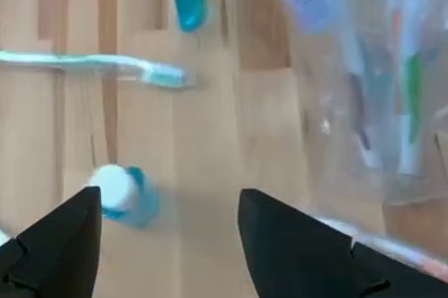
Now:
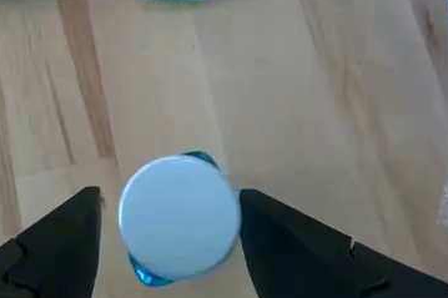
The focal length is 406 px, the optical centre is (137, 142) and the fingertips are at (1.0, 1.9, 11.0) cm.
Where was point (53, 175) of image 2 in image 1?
[83, 174]
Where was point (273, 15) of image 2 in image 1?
[217, 102]
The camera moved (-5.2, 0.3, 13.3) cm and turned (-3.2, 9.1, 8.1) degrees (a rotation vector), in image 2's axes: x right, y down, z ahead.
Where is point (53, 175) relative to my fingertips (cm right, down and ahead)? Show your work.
In image 1: (83, 174)
Lens distortion: small
Corrected for the turn = (83, 174) rotated by (3.2, -9.1, -8.1) degrees = (20, 164)
Shift in x = 20 - 53 = -33 px
Pixels from centre = 20 - 137 = -117 px
Depth = (focal length * move right - pixels from centre * move ahead) / shift = (406 * (-5.2) - (-117) * 13.3) / (-33) = (-2111.2 - (-1556.1)) / (-33) = -555.1 / (-33) = 16.8 cm
Right of the camera = (x - centre x) * depth / focal length = (53 - 137) * 16.8 / 406 = -3.5 cm
Down from the camera = (y - centre y) * depth / focal length = (175 - 142) * 16.8 / 406 = 1.4 cm
From the fingertips = (right, down, depth) - fingertips = (-3.5, 1.4, 16.8) - (1.0, 1.9, 11.0) = (-4.5, -0.5, 5.8) cm
Between the fingers? no
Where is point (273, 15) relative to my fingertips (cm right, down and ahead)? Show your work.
In image 1: (217, 102)
Lens distortion: small
Corrected for the turn = (217, 102) rotated by (3.2, -9.1, -8.1) degrees = (144, 74)
Shift in x = 144 - 273 = -129 px
Pixels from centre = 144 - 137 = 7 px
Depth = (focal length * move right - pixels from centre * move ahead) / shift = (406 * (-5.2) - 7 * 13.3) / (-129) = (-2111.2 - 93.1) / (-129) = -2204.3 / (-129) = 17.1 cm
Right of the camera = (x - centre x) * depth / focal length = (273 - 137) * 17.1 / 406 = 5.7 cm
Down from the camera = (y - centre y) * depth / focal length = (15 - 142) * 17.1 / 406 = -5.3 cm
From the fingertips = (right, down, depth) - fingertips = (5.7, -5.3, 17.1) - (1.0, 1.9, 11.0) = (4.7, -7.2, 6.1) cm
Between the fingers? no
